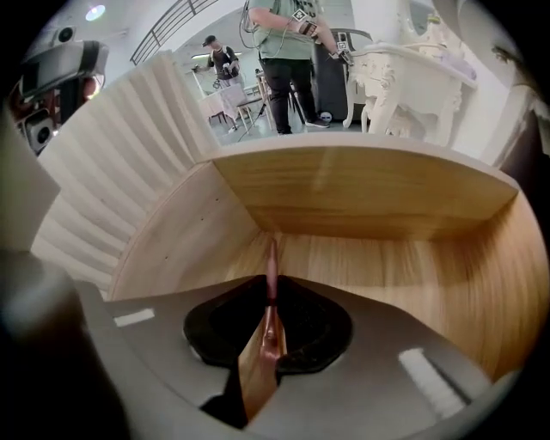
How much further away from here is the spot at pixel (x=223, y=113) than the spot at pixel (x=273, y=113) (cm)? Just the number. 54
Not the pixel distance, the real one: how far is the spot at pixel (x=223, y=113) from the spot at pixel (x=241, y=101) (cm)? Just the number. 50
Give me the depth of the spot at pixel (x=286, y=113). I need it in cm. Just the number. 110
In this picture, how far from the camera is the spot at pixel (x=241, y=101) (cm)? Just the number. 133
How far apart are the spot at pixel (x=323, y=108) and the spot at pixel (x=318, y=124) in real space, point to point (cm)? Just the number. 21
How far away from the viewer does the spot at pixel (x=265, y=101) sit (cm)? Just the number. 121
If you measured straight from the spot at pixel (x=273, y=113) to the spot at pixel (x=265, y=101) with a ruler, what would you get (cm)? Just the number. 33
